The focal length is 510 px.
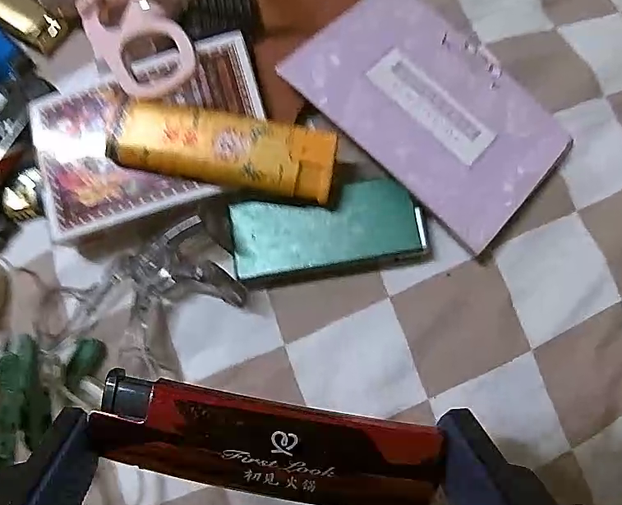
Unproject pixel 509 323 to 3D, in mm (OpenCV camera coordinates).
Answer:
(65, 22, 155)

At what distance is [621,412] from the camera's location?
5.61 inches

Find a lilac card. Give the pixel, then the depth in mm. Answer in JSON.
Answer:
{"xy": [428, 119], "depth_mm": 166}

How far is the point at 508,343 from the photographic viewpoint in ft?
0.505

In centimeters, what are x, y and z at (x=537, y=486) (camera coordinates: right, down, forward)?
(4.1, 4.0, 7.7)

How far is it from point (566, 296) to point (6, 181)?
0.215 meters

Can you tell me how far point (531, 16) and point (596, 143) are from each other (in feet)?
0.196

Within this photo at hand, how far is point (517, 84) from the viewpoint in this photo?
17.3 cm

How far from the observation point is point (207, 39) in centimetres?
17.6

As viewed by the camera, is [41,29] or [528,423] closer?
[528,423]

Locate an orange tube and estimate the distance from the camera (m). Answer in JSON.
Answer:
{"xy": [223, 148], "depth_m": 0.162}

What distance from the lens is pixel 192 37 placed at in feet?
0.584

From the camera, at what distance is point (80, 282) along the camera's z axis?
180 mm

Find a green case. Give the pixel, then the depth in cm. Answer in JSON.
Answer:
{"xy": [325, 230], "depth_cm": 16.7}

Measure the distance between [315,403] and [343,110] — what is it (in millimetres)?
97

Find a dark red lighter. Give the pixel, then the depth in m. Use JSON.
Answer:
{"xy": [272, 445], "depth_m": 0.102}

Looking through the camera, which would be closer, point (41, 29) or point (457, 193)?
point (457, 193)

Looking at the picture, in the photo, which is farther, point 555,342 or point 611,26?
point 611,26

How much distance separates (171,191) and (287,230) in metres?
0.042

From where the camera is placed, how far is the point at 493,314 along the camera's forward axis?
15.7 centimetres

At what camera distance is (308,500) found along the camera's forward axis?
0.101 m
